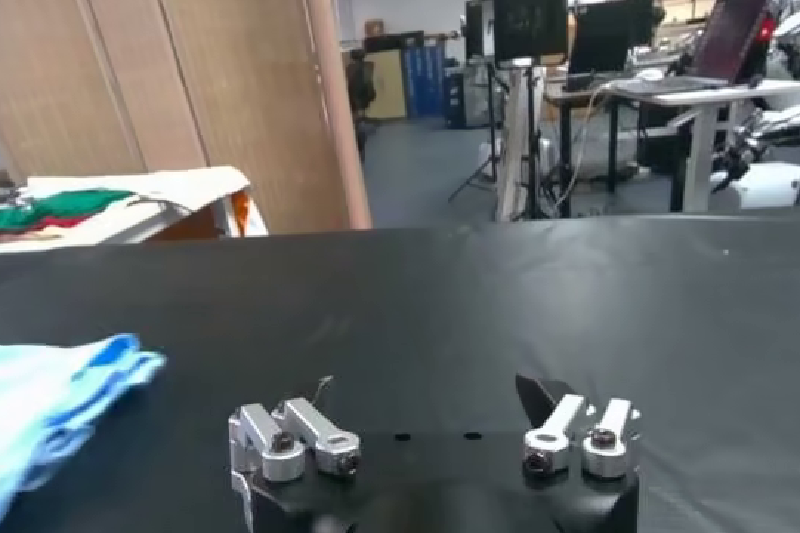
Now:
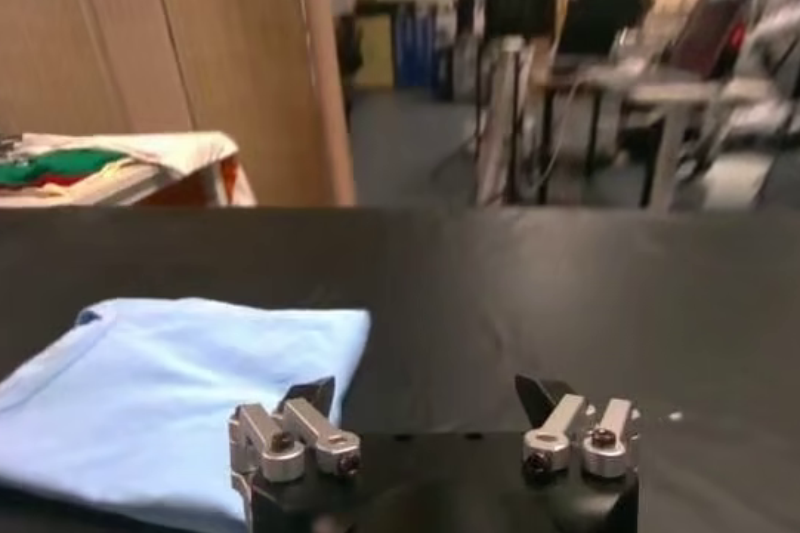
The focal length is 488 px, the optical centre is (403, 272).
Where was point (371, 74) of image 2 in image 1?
[383, 107]
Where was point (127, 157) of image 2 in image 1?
[133, 196]
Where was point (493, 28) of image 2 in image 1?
[503, 52]
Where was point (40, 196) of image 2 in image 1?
[41, 239]
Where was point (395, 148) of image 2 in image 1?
[411, 176]
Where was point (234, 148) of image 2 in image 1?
[245, 182]
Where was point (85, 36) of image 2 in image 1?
[100, 85]
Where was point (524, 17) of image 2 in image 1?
[534, 36]
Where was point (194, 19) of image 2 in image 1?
[203, 59]
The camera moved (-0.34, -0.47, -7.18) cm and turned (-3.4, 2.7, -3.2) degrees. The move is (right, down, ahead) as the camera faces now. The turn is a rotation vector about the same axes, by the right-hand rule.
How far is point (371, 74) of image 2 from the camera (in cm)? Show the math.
Match in image 1: (383, 107)
Lens distortion: small
Corrected for the turn = (383, 107) rotated by (3.4, -2.7, 3.2) degrees = (370, 72)
Disparity in y = 72 - 74 = -2 px, too small to triangulate
Estimated depth ≈ 565.8 cm
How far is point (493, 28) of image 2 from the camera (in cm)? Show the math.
Match in image 1: (503, 52)
Lens distortion: small
Corrected for the turn = (503, 52) rotated by (3.4, -2.7, 3.2) degrees = (495, 24)
Disparity in y = 24 - 28 = -4 px, too small to triangulate
Estimated depth ≈ 210.9 cm
